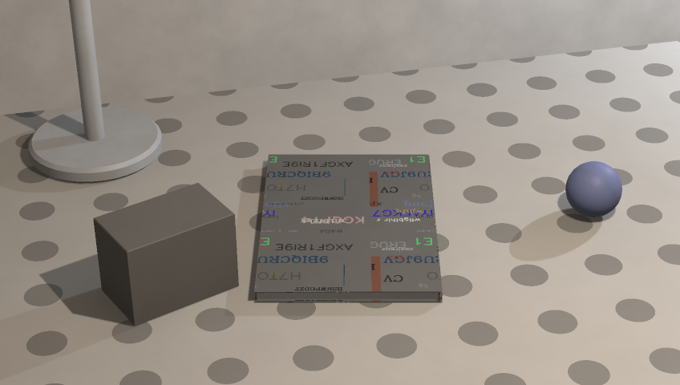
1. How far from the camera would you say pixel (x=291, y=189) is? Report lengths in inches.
The distance between the lens and pixel (x=291, y=189) is 42.0 inches.
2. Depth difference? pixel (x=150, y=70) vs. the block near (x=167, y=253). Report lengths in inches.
Relative to the camera, pixel (x=150, y=70) is deeper than the block near (x=167, y=253) by 24.3 inches.
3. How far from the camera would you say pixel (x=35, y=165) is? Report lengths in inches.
Measured from the camera, pixel (x=35, y=165) is 43.7 inches away.
